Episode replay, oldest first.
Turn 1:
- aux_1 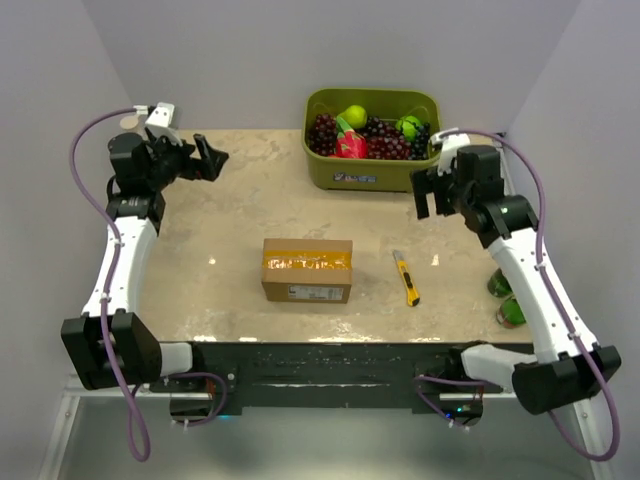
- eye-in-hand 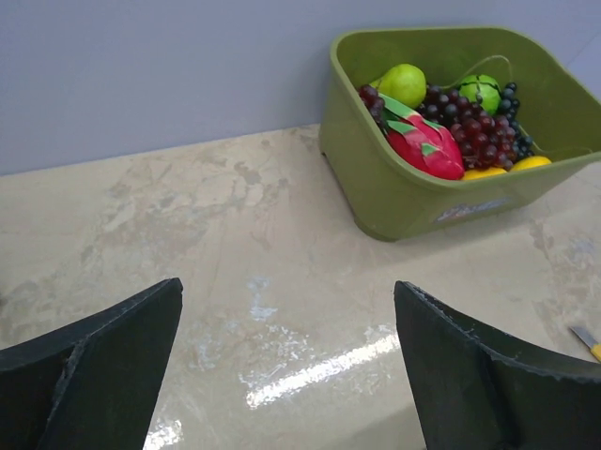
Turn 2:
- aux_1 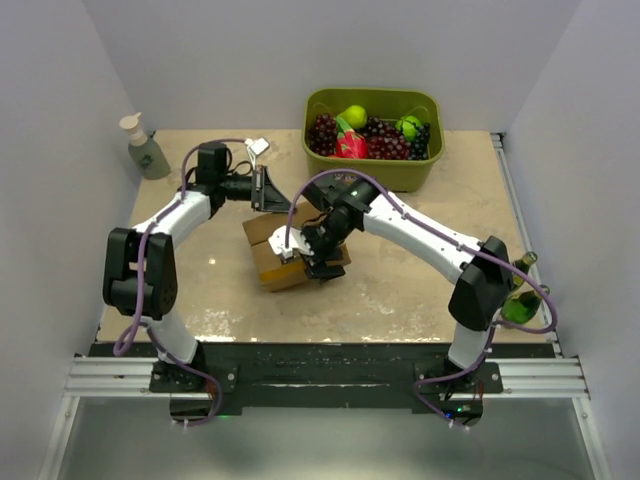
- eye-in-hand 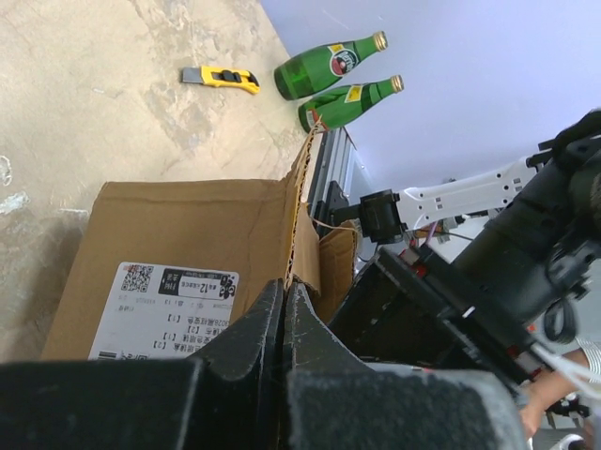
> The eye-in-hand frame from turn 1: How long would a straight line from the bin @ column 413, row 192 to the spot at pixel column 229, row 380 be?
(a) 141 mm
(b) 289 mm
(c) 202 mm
b
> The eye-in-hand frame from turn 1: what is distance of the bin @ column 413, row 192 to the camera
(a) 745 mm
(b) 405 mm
b
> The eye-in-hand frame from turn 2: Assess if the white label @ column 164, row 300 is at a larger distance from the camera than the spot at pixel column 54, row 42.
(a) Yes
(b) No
b
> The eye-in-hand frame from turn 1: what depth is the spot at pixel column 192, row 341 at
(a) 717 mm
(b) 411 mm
b
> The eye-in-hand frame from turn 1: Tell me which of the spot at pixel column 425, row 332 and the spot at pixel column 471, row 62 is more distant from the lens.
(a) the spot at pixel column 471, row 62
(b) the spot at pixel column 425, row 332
a
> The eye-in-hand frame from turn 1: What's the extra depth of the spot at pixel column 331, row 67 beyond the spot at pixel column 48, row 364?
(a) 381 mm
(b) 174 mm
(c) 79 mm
a
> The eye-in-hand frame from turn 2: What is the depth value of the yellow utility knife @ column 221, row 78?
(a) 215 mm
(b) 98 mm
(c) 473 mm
c
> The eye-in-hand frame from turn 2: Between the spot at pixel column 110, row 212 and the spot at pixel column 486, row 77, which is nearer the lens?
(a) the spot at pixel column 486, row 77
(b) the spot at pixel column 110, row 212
b
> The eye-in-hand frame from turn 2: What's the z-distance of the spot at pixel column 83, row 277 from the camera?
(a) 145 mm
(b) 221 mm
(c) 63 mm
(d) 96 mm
b
